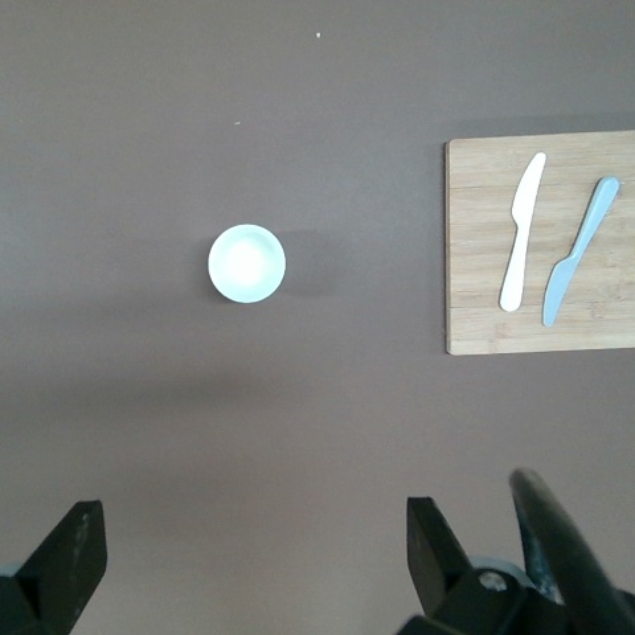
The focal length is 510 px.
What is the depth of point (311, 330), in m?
0.588
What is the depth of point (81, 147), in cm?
56.4
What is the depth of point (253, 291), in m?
0.517
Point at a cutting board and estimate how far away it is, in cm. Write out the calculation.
Position in the image: (619, 304)
Opposite edges: (573, 134), (582, 348)
Span in the image = √((582 - 573)² + (348 - 134)²) = 214 px
True span ≈ 23.6 cm
Depth = focal length × true span / span in the image = 510 × 23.6 / 214 = 56.2 cm
